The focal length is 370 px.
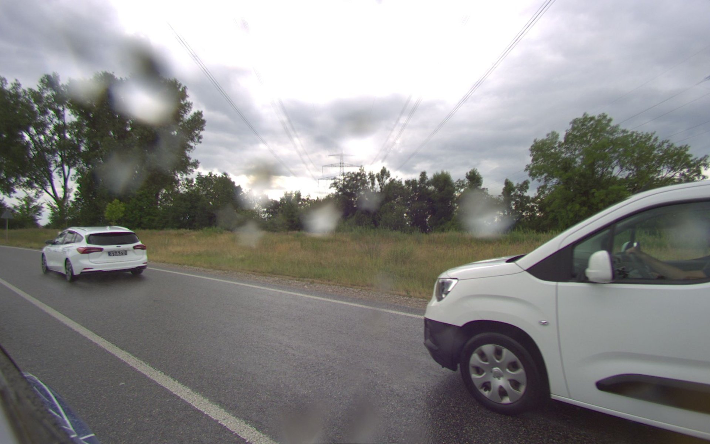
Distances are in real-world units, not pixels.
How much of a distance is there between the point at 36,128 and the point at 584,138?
298ft

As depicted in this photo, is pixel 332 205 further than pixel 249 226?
Yes

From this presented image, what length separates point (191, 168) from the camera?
75.8m

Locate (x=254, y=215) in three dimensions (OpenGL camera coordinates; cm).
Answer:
(-1401, 80, -5431)

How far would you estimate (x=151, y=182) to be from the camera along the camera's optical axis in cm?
6740

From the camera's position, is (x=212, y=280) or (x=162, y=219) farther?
(x=162, y=219)

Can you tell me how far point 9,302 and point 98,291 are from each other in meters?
1.48

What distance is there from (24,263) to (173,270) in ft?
28.0

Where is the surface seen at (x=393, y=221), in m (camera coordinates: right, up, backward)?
(5.24, -0.07, -44.01)

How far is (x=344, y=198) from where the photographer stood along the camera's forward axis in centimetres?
5138

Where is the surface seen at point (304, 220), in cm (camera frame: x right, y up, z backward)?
(-603, 1, -4895)

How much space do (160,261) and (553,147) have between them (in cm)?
4450

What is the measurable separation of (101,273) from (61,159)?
286ft

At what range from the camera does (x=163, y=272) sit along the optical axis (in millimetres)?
9615

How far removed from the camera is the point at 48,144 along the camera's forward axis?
2987 inches

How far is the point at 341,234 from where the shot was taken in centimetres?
4181

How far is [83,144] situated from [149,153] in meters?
16.2

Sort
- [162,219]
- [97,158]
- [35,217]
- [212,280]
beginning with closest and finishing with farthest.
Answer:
[212,280], [35,217], [162,219], [97,158]

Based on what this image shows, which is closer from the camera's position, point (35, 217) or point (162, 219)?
point (35, 217)

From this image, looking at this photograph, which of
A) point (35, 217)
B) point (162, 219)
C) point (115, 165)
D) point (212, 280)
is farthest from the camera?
point (115, 165)

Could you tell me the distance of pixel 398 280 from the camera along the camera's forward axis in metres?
10.3

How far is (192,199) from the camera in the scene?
63832 mm

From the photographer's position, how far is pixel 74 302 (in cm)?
721
